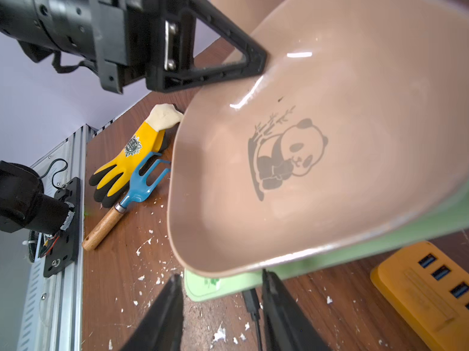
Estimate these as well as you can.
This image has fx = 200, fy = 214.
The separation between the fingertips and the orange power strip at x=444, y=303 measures 6.7 inches.
